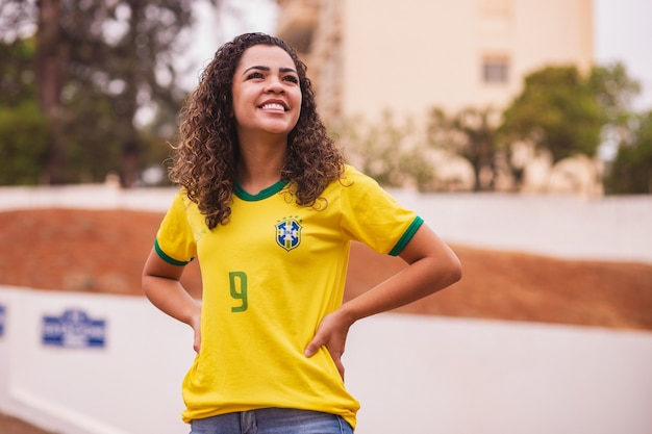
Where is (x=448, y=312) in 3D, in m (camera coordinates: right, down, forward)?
(1.84, 1.44, 11.34)

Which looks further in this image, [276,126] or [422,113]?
[422,113]

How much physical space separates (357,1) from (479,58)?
15.9ft

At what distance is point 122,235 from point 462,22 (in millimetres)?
18353

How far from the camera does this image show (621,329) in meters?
12.4

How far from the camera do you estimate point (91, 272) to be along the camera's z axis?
10.9 m

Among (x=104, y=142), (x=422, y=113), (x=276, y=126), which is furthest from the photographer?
(x=422, y=113)

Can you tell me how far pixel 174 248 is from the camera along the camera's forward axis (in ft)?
7.55

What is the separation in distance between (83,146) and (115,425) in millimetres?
17735

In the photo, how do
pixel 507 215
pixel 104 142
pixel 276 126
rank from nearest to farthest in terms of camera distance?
pixel 276 126 < pixel 507 215 < pixel 104 142

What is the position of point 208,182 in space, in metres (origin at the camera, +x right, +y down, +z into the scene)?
(-0.32, -0.09, 2.06)

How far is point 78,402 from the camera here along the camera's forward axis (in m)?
6.56

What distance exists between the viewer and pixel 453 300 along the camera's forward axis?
11.8 meters

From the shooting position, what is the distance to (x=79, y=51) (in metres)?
20.3

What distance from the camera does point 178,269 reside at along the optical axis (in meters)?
2.37

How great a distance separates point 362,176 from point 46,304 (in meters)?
5.63

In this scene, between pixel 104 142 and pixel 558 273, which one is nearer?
pixel 558 273

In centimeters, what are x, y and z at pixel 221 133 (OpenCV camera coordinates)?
(-31, -24, 221)

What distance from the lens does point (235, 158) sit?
7.26 feet

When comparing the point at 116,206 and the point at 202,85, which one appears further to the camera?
the point at 116,206

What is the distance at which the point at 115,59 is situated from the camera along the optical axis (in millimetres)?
20328

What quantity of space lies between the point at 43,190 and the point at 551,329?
15.0m

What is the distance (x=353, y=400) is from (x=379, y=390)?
3.97 meters
